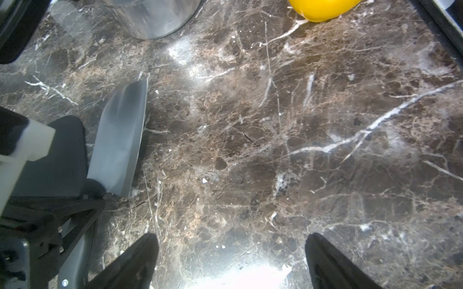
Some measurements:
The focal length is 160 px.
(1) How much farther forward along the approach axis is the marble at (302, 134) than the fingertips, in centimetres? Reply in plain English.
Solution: For the fingertips to be even with the marble at (302, 134), the arm must advance 12.6 cm.
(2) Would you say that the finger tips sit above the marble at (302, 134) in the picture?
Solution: No.
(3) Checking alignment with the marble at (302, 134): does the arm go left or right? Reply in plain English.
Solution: Measured against the claw, the marble at (302, 134) lies right.
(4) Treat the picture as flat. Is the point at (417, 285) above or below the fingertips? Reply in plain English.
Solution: The point at (417, 285) appears below the fingertips in the picture.
